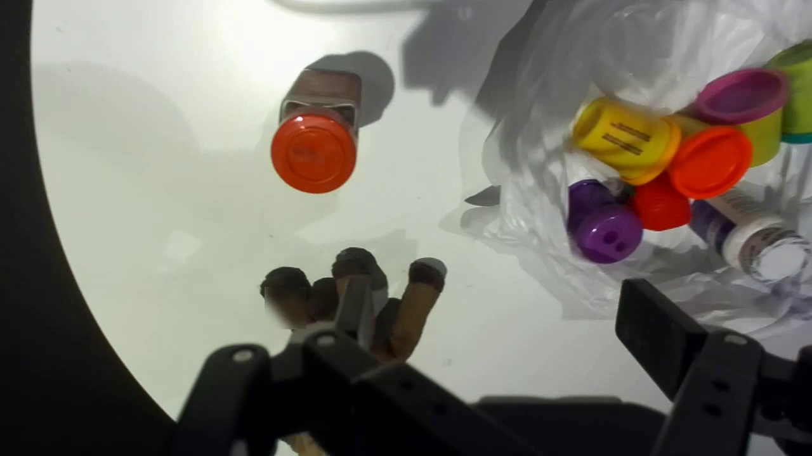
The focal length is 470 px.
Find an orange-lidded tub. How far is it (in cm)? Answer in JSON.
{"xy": [711, 161], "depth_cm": 31.4}
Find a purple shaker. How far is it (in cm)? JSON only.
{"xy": [602, 221], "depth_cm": 32.9}
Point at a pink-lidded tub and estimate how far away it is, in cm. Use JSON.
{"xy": [742, 98], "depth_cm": 31.6}
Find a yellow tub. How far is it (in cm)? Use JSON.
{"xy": [624, 140], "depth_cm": 31.3}
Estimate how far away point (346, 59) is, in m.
0.315
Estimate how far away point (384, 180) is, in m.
0.364
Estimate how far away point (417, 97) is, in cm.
33.2
